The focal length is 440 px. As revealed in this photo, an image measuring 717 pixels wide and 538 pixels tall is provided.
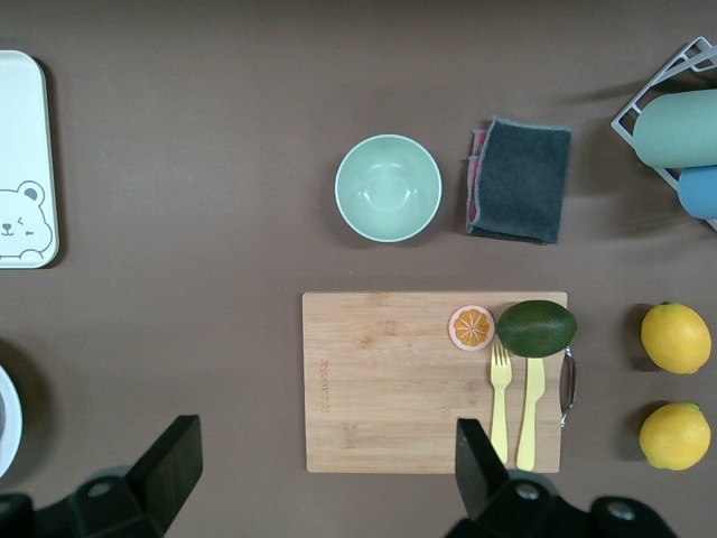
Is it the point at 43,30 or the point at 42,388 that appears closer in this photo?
the point at 43,30

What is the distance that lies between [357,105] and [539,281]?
0.315m

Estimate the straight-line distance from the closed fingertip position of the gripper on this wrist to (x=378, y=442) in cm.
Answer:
42.8

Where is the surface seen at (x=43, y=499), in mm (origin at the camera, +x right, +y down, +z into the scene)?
(-440, 316, 595)

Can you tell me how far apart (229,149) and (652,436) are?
627mm

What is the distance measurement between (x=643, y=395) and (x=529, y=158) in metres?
0.339

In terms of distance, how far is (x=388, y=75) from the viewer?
52.7 centimetres

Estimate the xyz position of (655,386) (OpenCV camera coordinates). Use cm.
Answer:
(37.9, 14.8, 55.3)

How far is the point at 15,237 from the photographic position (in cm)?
55.5

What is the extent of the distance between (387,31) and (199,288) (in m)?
0.396

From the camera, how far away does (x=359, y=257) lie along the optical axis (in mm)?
549

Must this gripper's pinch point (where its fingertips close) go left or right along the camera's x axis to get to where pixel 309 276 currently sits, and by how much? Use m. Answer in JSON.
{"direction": "left", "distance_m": 0.055}

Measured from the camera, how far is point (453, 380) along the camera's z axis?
54.7 centimetres

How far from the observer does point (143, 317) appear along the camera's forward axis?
22.27 inches

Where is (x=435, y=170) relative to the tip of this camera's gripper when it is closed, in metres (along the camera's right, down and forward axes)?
(0.093, -0.171, 0.319)

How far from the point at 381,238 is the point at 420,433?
0.848 ft

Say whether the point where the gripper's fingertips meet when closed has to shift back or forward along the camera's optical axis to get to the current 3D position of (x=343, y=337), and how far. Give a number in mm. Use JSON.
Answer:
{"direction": "forward", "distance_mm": 382}

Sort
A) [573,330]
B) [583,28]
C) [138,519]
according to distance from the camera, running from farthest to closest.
1. [583,28]
2. [573,330]
3. [138,519]

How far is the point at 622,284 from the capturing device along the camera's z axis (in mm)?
542

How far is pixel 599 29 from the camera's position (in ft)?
1.686

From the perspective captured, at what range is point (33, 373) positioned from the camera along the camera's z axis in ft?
1.897

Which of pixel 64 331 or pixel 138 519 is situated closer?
pixel 138 519

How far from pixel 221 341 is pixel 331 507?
0.881 feet

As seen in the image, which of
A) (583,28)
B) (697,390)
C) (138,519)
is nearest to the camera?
(138,519)

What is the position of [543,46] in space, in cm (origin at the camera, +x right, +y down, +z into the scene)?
(22.0, -27.0, 51.8)

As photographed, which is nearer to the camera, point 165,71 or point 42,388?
point 165,71

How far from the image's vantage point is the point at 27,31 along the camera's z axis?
0.535 metres
